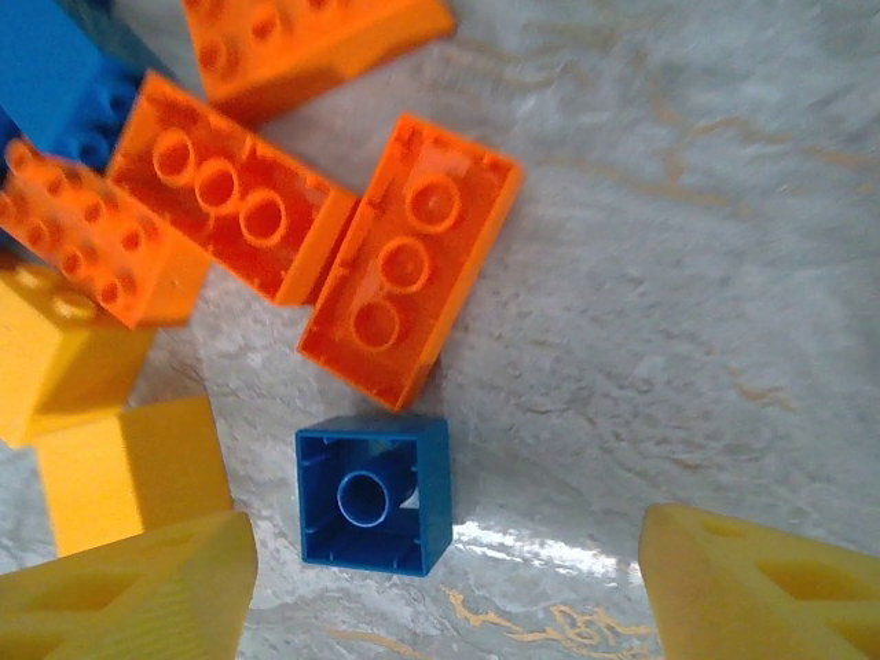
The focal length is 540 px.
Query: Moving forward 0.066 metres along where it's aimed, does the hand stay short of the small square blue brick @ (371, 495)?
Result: No
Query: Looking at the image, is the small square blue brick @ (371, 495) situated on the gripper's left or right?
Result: Looks like left.
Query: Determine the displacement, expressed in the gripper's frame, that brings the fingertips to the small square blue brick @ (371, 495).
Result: It's 0.018 metres left, 0.021 metres down and 0.032 metres forward in the gripper's frame.
